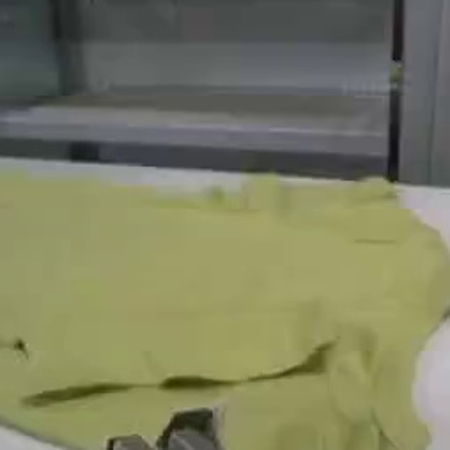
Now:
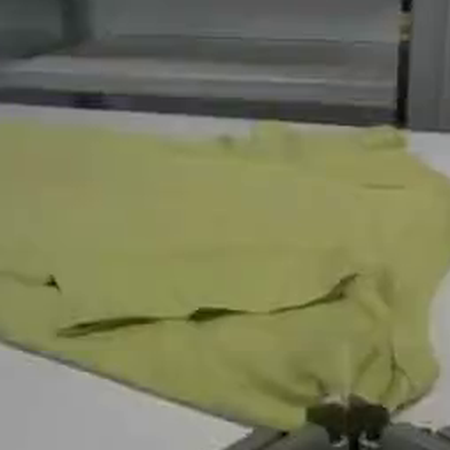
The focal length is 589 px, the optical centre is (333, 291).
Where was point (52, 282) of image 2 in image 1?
[19, 345]
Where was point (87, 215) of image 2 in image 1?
[64, 275]
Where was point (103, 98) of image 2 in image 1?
[97, 149]
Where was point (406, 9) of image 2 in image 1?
[397, 61]
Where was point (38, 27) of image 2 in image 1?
[33, 78]
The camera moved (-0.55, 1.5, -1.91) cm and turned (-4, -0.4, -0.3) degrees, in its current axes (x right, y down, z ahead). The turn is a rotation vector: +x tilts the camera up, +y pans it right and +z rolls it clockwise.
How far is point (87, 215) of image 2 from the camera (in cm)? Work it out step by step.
In image 1: (64, 275)
Lens distortion: small
Corrected for the turn = (64, 275) rotated by (4, 0.4, 0.3) degrees = (68, 232)
Shift in x = 68 - 87 = -19 px
Pixels from centre = 68 - 333 = -265 px
Depth = (focal length * move right - pixels from centre * move ahead) / shift = (589 * (-0.55) - (-265) * (-1.91)) / (-19) = (-323.95 - 506.15) / (-19) = -830.1 / (-19) = 43.7 cm
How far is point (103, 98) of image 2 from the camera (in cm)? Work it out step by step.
In image 1: (97, 149)
Lens distortion: small
Corrected for the turn = (97, 149) rotated by (4, 0.4, 0.3) degrees = (98, 104)
Shift in y = 104 - 98 = 6 px, too small to triangulate
Depth ≈ 155.9 cm
